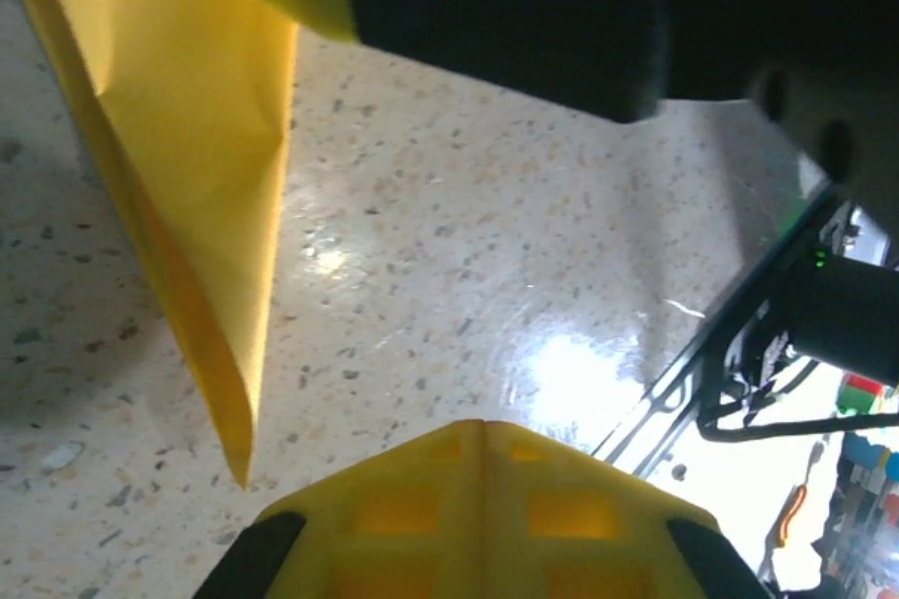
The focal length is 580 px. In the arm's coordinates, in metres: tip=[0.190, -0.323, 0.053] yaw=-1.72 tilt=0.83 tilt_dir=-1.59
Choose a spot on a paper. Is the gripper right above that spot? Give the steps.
Paper: pixel (195, 153)
Going straight down, the gripper lands at: (335, 354)
Offset right in the image: about -0.021 m
Offset up in the image: about 0.046 m
Image right, in the arm's axes = (cos(yaw), sin(yaw)) = (cos(-1.72), sin(-1.72)) = (-0.149, -0.989)
Image up, in the arm's axes = (-sin(yaw), cos(yaw)) = (0.989, -0.149)
Move = offset right * image right + offset up * image up = -0.021 * (-0.149, -0.989) + 0.046 * (0.989, -0.149) = (0.049, 0.014) m
Target = tip + move = (0.190, -0.323) + (0.049, 0.014) = (0.239, -0.309) m
Distance to move = sqrt(0.049^2 + 0.014^2) = 0.051 m
Lined up (within 0.02 m)? 0.051 >= 0.02, so no
